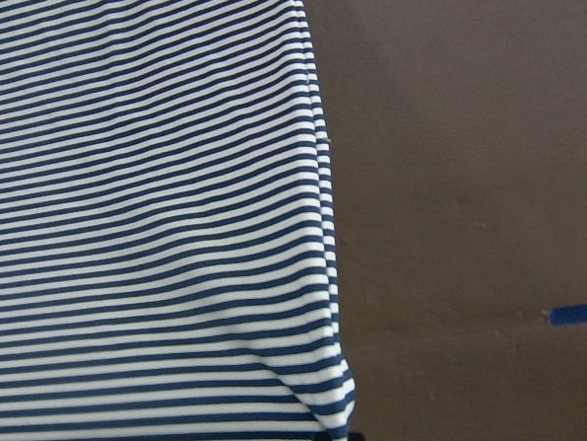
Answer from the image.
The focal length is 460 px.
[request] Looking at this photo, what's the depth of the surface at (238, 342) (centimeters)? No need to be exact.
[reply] Approximately 19 cm
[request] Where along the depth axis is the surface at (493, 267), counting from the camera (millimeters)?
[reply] Approximately 249 mm
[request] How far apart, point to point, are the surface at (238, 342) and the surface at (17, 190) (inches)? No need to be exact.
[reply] Approximately 6 in
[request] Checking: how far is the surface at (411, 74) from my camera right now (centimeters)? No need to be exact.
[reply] Approximately 25 cm
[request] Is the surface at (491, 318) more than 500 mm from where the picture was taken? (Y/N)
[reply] N
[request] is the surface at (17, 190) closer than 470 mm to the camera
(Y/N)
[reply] Y
